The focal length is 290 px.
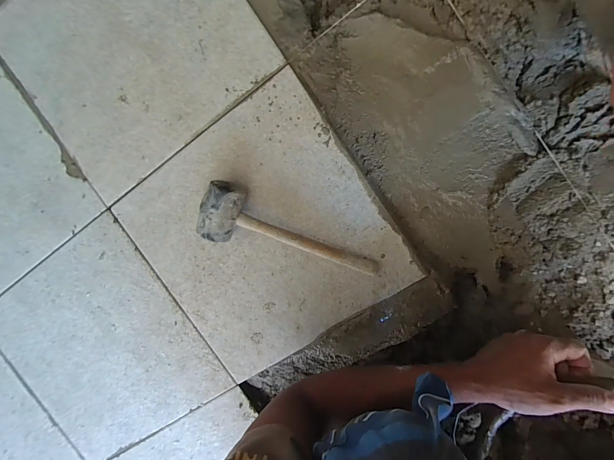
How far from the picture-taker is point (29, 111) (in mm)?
527

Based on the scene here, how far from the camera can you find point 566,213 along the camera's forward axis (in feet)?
1.486

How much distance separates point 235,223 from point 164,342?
0.289 metres

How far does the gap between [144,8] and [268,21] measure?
205 mm

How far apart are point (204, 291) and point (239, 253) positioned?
3.96 inches

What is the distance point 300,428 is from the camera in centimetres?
36.9

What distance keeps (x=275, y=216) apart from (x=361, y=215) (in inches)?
5.56

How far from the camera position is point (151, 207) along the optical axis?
0.509 m

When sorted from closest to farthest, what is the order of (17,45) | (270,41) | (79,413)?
(270,41)
(17,45)
(79,413)

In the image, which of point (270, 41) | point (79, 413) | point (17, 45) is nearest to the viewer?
point (270, 41)

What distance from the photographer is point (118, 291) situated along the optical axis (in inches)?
21.31

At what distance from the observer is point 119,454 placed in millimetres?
606

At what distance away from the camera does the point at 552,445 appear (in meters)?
0.466

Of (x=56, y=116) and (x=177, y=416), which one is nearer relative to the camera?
(x=56, y=116)

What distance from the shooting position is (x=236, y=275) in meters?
0.511

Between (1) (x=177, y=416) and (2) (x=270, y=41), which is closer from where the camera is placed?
(2) (x=270, y=41)

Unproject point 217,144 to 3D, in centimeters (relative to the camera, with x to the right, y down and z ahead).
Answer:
(-15.0, -14.3, 47.7)

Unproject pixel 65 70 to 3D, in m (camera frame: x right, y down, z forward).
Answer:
(-0.420, -0.277, 0.492)

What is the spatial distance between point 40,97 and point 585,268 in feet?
3.230

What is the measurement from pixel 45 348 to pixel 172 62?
61.9 centimetres

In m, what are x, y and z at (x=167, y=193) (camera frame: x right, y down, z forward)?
(-0.244, -0.064, 0.500)

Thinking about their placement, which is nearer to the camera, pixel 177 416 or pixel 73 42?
pixel 73 42

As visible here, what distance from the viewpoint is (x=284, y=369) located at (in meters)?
0.538
